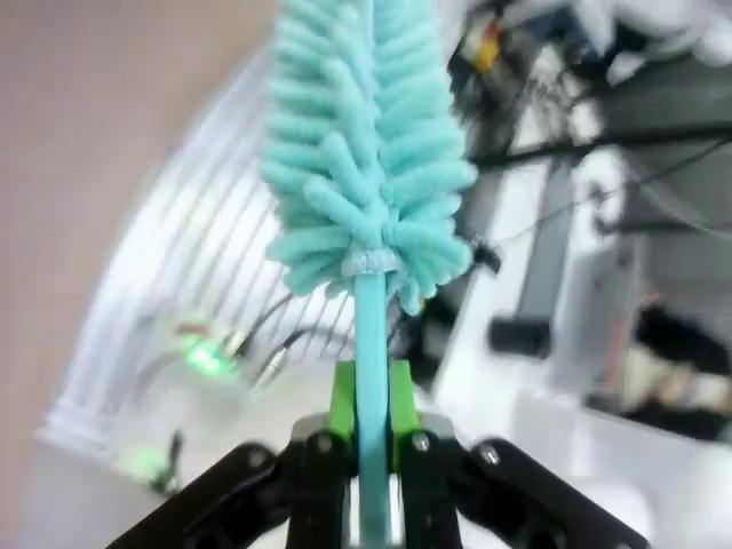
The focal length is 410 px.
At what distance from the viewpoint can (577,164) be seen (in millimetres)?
929

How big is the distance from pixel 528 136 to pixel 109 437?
93.9 cm

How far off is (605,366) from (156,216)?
814mm

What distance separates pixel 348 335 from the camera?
646mm

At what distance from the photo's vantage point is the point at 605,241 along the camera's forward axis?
1065 mm

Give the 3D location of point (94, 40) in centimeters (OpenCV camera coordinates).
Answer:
(-26.5, -23.4, 29.3)

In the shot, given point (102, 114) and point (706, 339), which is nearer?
point (102, 114)

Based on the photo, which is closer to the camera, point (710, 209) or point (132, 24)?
point (132, 24)

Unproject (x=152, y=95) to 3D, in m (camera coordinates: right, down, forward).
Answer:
(-0.207, -0.180, 0.339)

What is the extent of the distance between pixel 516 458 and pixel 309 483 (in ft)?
0.170

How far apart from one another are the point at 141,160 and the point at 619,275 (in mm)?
869

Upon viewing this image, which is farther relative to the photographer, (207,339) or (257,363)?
(257,363)

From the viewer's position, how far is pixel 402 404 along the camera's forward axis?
121 mm

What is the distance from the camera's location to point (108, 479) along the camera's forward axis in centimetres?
43.5

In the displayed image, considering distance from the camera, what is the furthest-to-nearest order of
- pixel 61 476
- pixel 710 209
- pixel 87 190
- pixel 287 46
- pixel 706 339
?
pixel 710 209, pixel 706 339, pixel 61 476, pixel 87 190, pixel 287 46

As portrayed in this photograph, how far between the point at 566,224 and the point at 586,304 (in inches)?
7.87

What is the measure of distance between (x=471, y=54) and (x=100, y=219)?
2.570 feet

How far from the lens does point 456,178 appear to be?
12.1 cm

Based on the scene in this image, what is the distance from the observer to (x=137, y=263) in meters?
0.457

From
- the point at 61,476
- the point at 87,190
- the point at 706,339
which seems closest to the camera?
the point at 87,190

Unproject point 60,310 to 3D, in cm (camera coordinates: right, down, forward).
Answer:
(-26.9, 2.6, 29.5)

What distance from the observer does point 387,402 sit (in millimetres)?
122

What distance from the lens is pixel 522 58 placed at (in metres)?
0.824
